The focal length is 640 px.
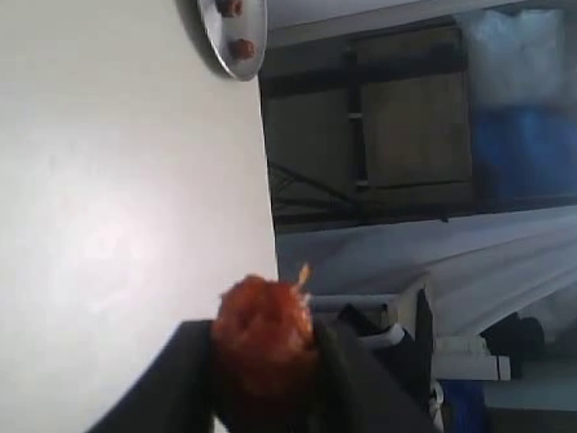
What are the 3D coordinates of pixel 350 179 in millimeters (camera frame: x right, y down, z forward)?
(364, -217, 3746)

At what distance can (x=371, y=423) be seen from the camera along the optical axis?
8.3 centimetres

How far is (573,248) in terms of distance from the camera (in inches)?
85.35

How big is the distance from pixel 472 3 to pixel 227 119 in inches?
31.38

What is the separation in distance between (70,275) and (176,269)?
0.152 metres

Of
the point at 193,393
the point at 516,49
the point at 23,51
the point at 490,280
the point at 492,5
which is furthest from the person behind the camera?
the point at 516,49

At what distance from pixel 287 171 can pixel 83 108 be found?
89.12 inches

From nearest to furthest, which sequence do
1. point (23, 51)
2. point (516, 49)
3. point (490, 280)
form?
point (23, 51)
point (490, 280)
point (516, 49)

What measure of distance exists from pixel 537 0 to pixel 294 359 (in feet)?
4.493

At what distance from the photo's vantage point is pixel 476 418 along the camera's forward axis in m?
2.000

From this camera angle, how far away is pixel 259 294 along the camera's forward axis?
11.2 cm

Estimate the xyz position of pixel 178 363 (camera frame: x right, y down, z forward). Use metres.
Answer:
(-0.017, 0.022, 0.097)

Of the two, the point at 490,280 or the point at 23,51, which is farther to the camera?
the point at 490,280

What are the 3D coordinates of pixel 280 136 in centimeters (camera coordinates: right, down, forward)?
(-3.9, -39.7, 315.5)

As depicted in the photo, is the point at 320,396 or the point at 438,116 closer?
the point at 320,396

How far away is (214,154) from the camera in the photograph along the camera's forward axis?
0.683 meters

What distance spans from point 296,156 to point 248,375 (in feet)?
10.601

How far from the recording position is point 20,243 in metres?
0.404

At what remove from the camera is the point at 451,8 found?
4.320ft

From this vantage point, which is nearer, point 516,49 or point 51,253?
point 51,253

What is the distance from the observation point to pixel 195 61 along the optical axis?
65.6cm

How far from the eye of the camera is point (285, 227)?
249.9 centimetres

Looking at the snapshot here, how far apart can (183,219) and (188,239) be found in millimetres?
21
